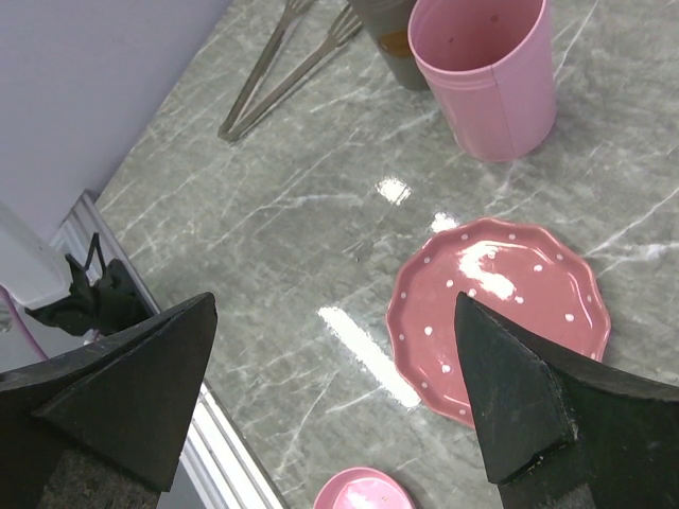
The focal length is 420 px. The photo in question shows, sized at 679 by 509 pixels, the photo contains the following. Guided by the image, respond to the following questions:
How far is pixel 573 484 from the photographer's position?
7.2 cm

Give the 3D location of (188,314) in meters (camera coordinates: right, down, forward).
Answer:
(-0.048, 0.019, 0.125)

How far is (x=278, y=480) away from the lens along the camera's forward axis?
0.469 metres

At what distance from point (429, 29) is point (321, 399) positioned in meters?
0.388

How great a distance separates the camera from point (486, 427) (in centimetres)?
11.3

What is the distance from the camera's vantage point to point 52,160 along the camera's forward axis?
71.9 cm

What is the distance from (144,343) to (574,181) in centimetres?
41.2

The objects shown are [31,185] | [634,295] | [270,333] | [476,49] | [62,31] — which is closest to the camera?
[634,295]

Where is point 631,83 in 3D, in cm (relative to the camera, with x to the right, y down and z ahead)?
(27.3, -16.2, 39.6)

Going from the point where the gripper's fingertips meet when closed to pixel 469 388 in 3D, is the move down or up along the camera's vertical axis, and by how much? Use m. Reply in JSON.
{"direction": "down", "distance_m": 0.024}

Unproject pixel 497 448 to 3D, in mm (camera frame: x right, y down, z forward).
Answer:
(38, 50, 105)

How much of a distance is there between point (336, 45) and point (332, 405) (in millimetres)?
477

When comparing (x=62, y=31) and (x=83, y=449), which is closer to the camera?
(x=83, y=449)

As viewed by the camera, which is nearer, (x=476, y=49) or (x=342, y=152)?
(x=476, y=49)

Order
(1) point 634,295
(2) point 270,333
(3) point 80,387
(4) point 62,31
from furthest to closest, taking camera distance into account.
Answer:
(4) point 62,31
(2) point 270,333
(1) point 634,295
(3) point 80,387

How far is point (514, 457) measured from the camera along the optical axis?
0.095 m

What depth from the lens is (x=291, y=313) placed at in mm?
513

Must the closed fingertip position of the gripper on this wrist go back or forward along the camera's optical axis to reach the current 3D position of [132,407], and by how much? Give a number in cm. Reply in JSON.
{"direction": "back", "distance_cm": 5.5}

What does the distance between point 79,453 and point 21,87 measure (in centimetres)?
77.1

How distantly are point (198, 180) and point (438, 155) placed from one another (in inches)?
14.99

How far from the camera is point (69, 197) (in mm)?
777

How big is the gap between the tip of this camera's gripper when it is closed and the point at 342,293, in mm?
339

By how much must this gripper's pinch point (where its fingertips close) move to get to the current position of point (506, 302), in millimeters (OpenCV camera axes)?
(156, 29, 244)

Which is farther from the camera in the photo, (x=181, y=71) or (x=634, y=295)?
(x=181, y=71)

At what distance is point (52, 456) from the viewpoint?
2.72 inches

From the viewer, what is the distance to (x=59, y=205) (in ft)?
2.540

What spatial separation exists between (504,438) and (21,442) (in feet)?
0.316
